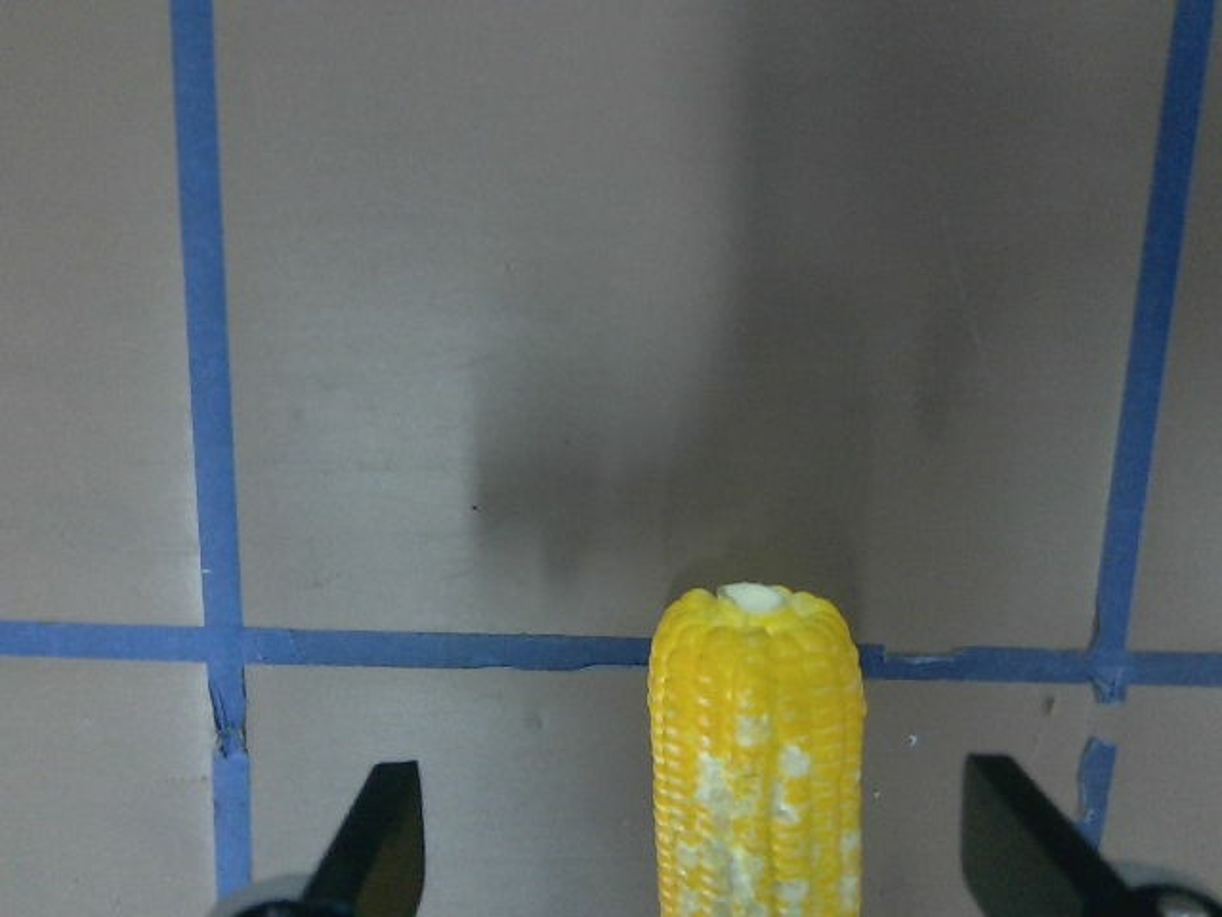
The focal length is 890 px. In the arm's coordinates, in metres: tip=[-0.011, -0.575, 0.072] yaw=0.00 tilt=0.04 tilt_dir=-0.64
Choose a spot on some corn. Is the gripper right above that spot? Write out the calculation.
Corn: at (757, 705)
Going straight down, the gripper lands at: (667, 692)
Error right in the picture ≈ 0.019 m
Error up in the picture ≈ 0.001 m
Picture right, in the arm's axes = (cos(yaw), sin(yaw)) = (cos(0.00), sin(0.00)) = (1.000, 0.000)
Picture up, in the arm's axes = (-sin(yaw), cos(yaw)) = (0.000, 1.000)
Move = error right × picture right + error up × picture up = 0.019 × (1.000, 0.000) + 0.001 × (0.000, 1.000) = (0.019, 0.001) m
Goal = tip + move = (-0.011, -0.575) + (0.019, 0.001) = (0.008, -0.574) m
Distance to move = √(0.019² + 0.001²) = 0.019 m
Lined up (within 0.02 m)? 0.019 < 0.02, so yes
